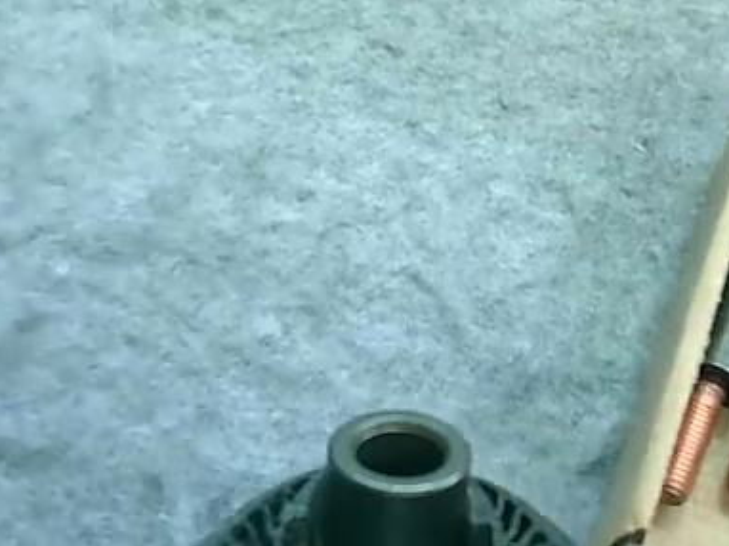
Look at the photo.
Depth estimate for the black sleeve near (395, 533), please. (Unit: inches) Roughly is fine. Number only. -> 4
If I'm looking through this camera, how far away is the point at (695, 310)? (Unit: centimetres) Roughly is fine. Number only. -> 17
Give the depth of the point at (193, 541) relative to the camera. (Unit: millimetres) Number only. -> 191
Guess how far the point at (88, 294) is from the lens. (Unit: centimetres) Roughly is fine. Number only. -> 23
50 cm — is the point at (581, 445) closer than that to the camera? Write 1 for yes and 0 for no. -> 1
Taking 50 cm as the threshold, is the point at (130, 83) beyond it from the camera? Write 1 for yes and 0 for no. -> 0
